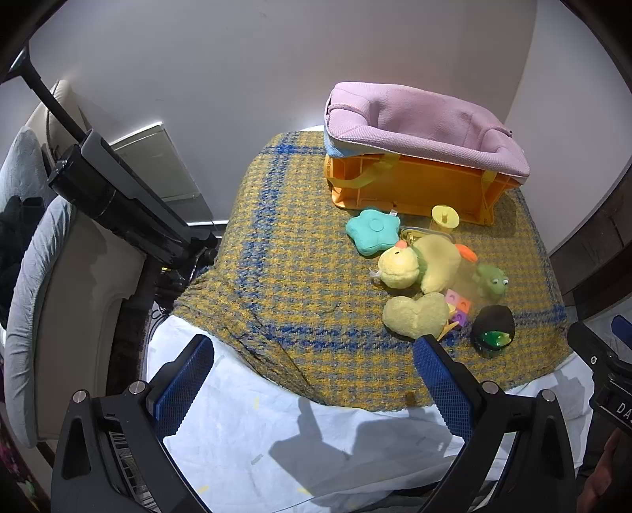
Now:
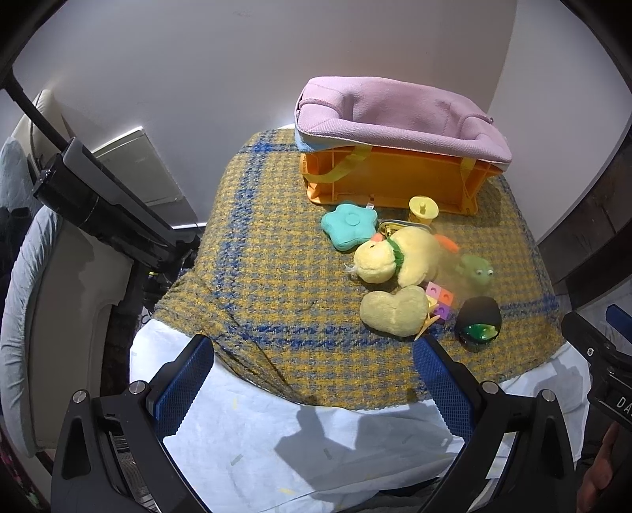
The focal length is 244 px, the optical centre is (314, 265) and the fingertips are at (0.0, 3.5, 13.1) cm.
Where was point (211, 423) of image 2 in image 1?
[232, 422]
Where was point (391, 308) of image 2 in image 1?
[413, 314]
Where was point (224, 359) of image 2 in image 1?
[246, 359]
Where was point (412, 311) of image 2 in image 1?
[432, 317]
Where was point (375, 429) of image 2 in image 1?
[390, 430]
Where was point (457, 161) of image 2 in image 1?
[478, 173]
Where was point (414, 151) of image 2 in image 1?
[439, 161]
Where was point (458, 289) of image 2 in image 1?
[475, 297]
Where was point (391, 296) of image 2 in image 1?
[414, 301]
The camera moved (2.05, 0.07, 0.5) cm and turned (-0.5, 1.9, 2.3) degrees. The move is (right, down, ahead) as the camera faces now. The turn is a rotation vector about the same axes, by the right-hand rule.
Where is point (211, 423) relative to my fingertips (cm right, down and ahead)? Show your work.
Match in image 1: (232, 422)
Lens distortion: too large to triangulate
Depth by eye ≈ 18.4 cm
Right of the camera ≈ -10.0 cm
Down from the camera ≈ 15.3 cm
Offset = (right, down, depth) - fingertips = (-10.0, 15.3, 18.4) - (0.0, 3.5, 13.1) = (-10.0, 11.8, 5.3) cm
Between the fingers? no
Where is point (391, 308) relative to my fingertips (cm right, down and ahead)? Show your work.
Match in image 1: (413, 314)
Lens distortion: too large to triangulate
Depth by eye ≈ 24.3 cm
Right of the camera ≈ 8.0 cm
Down from the camera ≈ 4.5 cm
Offset = (right, down, depth) - fingertips = (8.0, 4.5, 24.3) - (0.0, 3.5, 13.1) = (8.0, 1.0, 11.2) cm
Between the fingers? no
